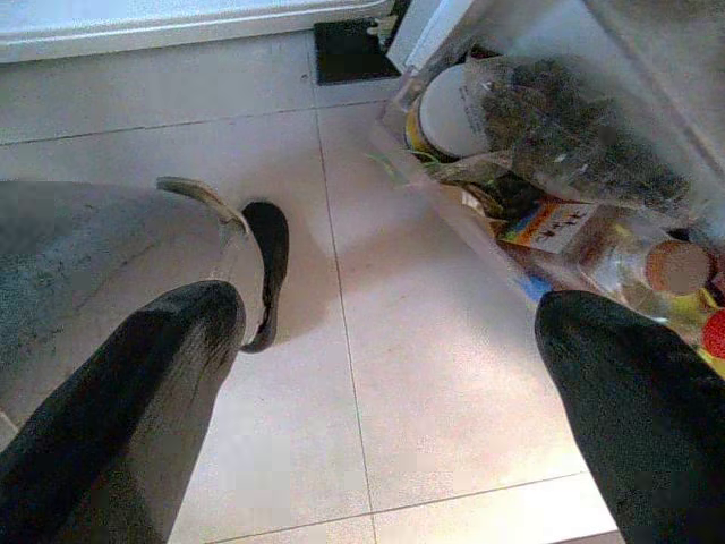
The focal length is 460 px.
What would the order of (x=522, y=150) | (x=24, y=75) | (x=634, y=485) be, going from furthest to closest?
(x=24, y=75) → (x=522, y=150) → (x=634, y=485)

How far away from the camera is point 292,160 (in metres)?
0.622

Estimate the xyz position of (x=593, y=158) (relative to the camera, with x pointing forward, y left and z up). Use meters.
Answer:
(0.396, -0.200, 0.095)

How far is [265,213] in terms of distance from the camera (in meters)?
0.606

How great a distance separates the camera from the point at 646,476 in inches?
2.68

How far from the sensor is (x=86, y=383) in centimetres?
6.3

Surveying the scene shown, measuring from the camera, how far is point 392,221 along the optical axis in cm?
63.7

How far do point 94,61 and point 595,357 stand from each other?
26.83 inches

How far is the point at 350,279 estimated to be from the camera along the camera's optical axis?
646mm

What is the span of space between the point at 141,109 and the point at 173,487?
627 millimetres

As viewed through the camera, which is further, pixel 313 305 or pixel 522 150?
pixel 313 305

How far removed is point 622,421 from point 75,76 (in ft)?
2.282

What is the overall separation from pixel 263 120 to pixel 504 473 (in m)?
0.621

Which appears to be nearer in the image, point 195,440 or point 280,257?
point 195,440

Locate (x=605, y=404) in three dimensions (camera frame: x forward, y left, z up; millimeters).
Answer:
(77, -41, -23)

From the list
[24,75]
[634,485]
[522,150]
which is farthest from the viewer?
[24,75]

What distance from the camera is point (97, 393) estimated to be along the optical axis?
0.062 meters

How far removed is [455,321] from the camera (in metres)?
0.664

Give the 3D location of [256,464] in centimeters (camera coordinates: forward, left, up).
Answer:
(66.0, 15.1, -28.3)

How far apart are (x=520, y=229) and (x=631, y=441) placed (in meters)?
0.414

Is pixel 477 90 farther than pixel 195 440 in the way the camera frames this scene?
Yes

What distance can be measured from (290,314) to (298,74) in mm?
323

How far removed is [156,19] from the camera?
1.659 ft
